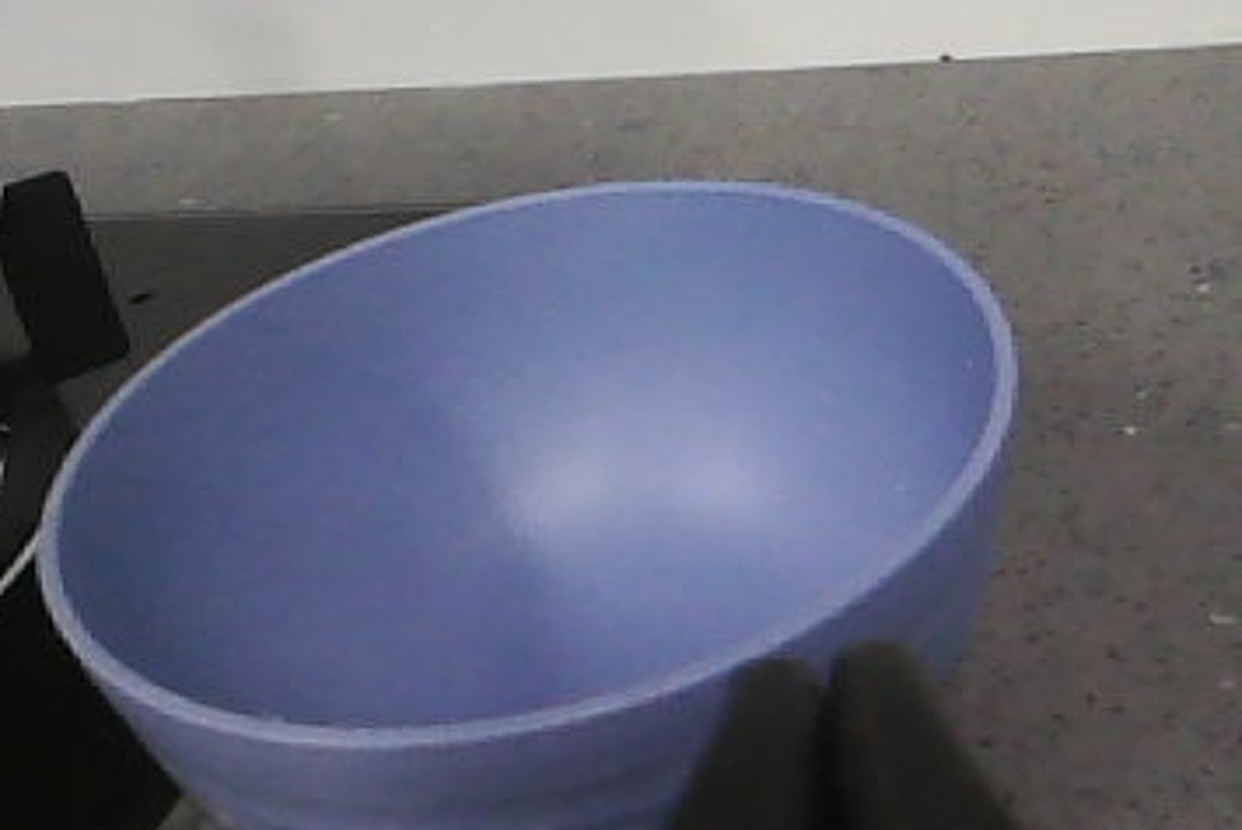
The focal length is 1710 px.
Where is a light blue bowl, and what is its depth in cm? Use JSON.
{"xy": [421, 558], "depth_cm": 31.9}
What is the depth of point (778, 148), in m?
0.505
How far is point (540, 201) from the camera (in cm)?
33.0
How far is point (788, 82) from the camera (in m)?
0.545
